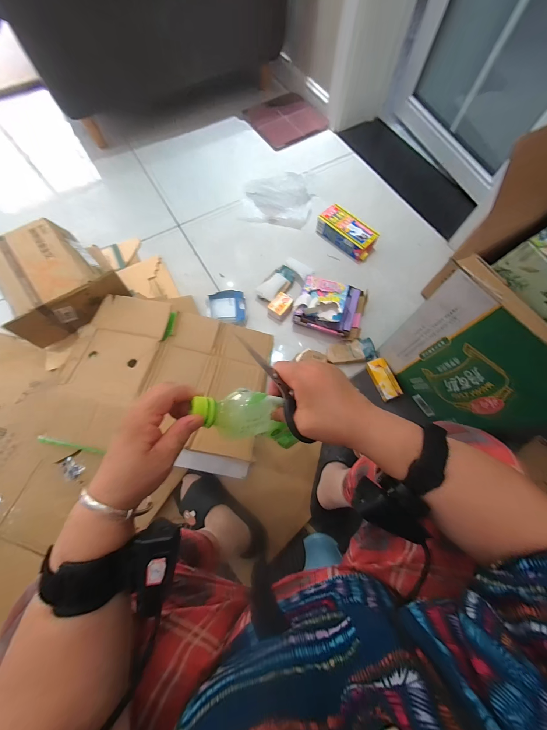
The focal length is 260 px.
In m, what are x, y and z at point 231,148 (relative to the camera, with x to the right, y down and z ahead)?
(-0.174, -0.893, 1.076)

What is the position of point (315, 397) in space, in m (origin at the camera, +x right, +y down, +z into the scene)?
(0.039, 0.031, 0.243)

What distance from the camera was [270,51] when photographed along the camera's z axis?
118.7 cm

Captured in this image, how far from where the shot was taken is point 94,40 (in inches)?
35.52

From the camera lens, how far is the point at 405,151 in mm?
1220

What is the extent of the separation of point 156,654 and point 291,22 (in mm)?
1805

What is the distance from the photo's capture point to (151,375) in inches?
25.83

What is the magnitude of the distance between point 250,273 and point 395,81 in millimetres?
1046

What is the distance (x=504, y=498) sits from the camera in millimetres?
211

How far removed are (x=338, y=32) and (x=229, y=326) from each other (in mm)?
1111

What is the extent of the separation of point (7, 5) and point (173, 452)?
137.1 centimetres

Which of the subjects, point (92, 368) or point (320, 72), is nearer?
point (92, 368)

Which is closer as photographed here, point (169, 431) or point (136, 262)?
point (169, 431)

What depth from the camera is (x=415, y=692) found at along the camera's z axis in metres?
0.162

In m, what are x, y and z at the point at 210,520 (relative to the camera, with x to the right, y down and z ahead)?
(-0.132, 0.328, 0.547)

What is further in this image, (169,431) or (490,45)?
(490,45)

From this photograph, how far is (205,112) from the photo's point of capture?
125.5cm

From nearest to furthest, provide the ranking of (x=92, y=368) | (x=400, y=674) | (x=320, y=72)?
(x=400, y=674) < (x=92, y=368) < (x=320, y=72)

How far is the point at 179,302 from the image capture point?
32.20 inches

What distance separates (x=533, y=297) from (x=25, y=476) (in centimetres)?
109.0

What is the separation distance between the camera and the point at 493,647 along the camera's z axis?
163mm

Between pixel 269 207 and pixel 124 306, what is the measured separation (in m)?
0.627

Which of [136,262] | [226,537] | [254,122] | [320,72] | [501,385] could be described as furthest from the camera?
[254,122]
